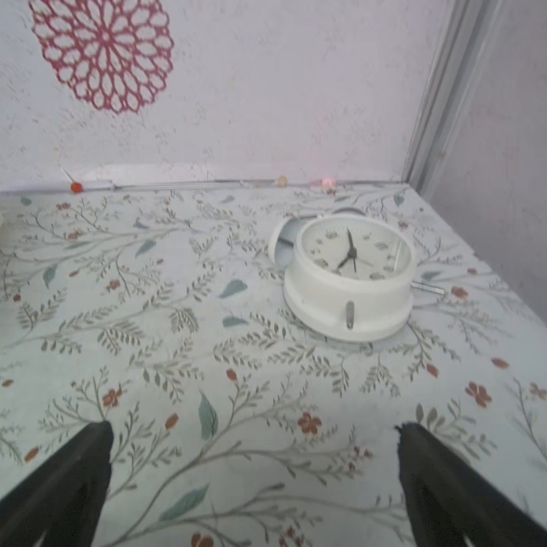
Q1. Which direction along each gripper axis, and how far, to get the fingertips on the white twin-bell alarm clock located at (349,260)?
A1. 84 millimeters to the right, then 29 millimeters down, then 185 millimeters forward

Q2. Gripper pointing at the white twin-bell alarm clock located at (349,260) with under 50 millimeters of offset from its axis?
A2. no

